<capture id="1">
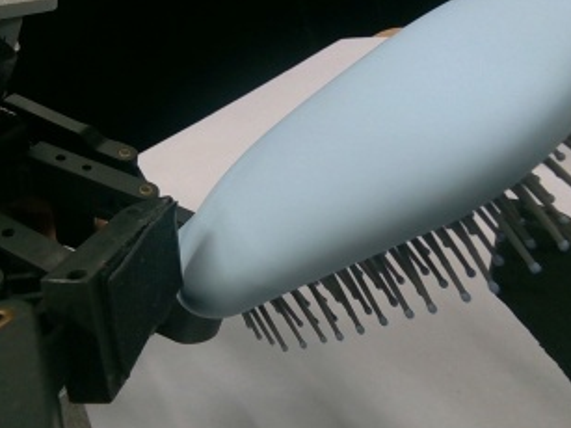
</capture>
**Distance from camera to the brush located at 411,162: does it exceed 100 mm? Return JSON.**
{"value": false}

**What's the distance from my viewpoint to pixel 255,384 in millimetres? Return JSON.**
{"value_mm": 184}

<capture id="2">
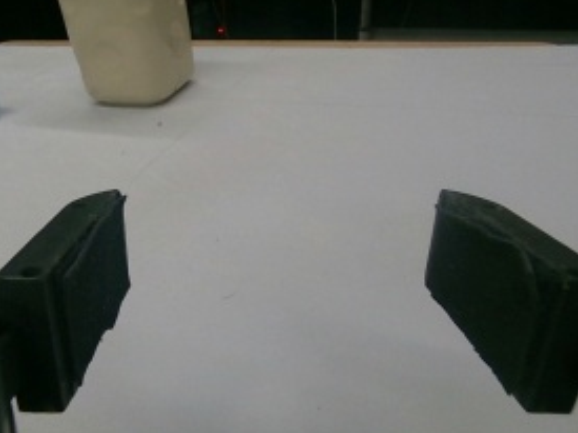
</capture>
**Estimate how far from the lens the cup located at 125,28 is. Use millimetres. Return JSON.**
{"value_mm": 326}

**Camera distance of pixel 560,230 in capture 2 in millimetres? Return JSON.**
{"value_mm": 220}

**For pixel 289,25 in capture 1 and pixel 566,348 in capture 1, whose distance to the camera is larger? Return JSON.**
{"value": "pixel 289,25 in capture 1"}

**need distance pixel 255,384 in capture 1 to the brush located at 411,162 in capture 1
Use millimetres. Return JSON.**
{"value_mm": 146}

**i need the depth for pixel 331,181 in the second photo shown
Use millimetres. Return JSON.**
{"value_mm": 262}

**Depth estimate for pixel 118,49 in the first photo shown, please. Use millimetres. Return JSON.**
{"value_mm": 1029}

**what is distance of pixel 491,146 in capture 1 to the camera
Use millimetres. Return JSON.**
{"value_mm": 64}

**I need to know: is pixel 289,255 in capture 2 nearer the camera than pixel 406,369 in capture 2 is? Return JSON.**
{"value": false}

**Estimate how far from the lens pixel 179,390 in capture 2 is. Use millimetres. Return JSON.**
{"value_mm": 157}

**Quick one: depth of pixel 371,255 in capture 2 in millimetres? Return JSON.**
{"value_mm": 211}

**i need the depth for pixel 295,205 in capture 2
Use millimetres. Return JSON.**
{"value_mm": 244}

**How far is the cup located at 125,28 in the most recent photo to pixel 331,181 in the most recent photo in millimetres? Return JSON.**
{"value_mm": 199}

